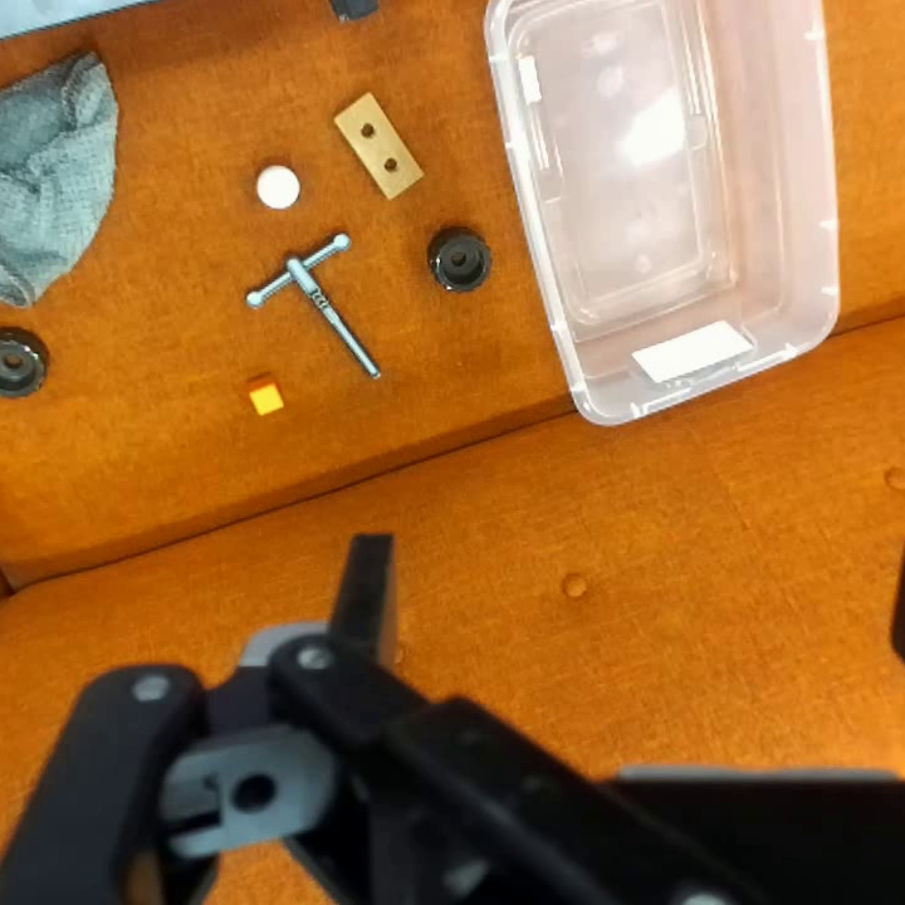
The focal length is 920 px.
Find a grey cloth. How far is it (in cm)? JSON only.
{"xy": [30, 142], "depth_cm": 74.6}
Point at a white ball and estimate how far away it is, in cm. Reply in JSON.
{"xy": [275, 180], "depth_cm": 79.8}
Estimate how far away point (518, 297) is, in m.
0.924
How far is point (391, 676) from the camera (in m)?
0.112
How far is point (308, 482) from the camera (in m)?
0.970
